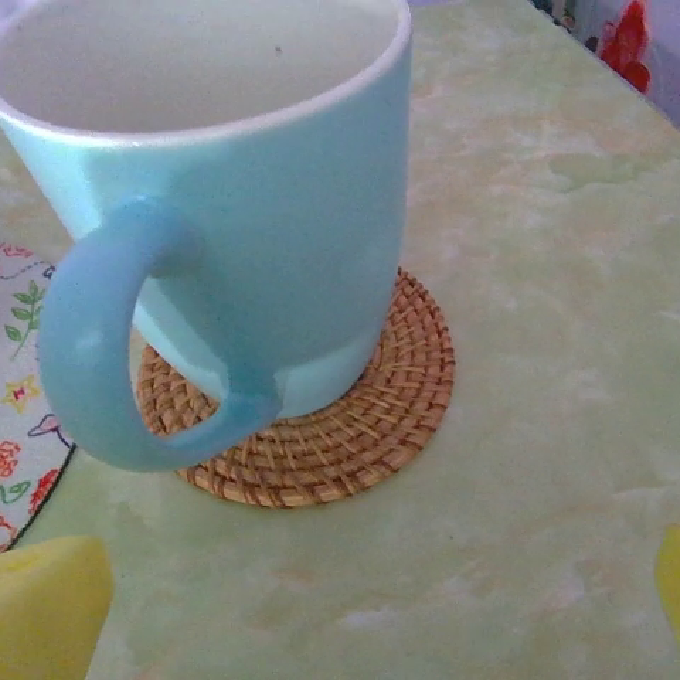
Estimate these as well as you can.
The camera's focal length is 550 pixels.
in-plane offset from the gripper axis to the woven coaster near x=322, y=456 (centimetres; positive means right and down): [-1.7, 2.9]
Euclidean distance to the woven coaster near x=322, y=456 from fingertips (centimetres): 7.5
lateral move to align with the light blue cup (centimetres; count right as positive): -2.6
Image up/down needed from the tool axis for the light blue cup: up
